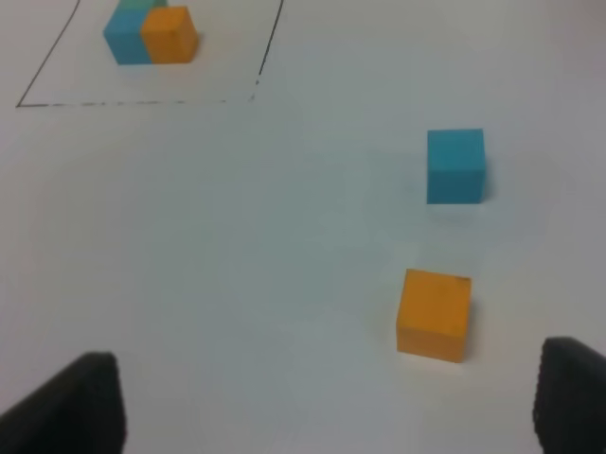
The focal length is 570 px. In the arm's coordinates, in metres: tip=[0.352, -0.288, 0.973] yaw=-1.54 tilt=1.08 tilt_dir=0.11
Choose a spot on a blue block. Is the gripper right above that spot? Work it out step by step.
Blue block: at (454, 165)
Spot straight below the gripper: below the picture
Error right in the picture ~ 0.077 m
Error up in the picture ~ 0.242 m
Picture right, in the arm's axes = (cos(yaw), sin(yaw)) = (cos(-1.54), sin(-1.54)) = (0.031, -1.000)
Picture up, in the arm's axes = (-sin(yaw), cos(yaw)) = (1.000, 0.031)
Move = error right * picture right + error up * picture up = 0.077 * (0.031, -1.000) + 0.242 * (1.000, 0.031) = (0.244, -0.069) m
Target = tip + move = (0.352, -0.288) + (0.244, -0.069) = (0.596, -0.357) m
Distance to move = sqrt(0.244**2 + (-0.069)**2) = 0.254 m
Lined up (within 0.02 m)? 0.254 >= 0.02, so no
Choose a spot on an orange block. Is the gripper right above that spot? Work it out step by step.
Orange block: at (435, 315)
Spot straight below the gripper: below the picture
Error right in the picture ~ 0.046 m
Error up in the picture ~ 0.126 m
Picture right, in the arm's axes = (cos(yaw), sin(yaw)) = (cos(-1.54), sin(-1.54)) = (0.031, -1.000)
Picture up, in the arm's axes = (-sin(yaw), cos(yaw)) = (1.000, 0.031)
Move = error right * picture right + error up * picture up = 0.046 * (0.031, -1.000) + 0.126 * (1.000, 0.031) = (0.127, -0.042) m
Target = tip + move = (0.352, -0.288) + (0.127, -0.042) = (0.479, -0.330) m
Distance to move = sqrt(0.127**2 + (-0.042)**2) = 0.134 m
Lined up (within 0.02 m)? 0.134 >= 0.02, so no
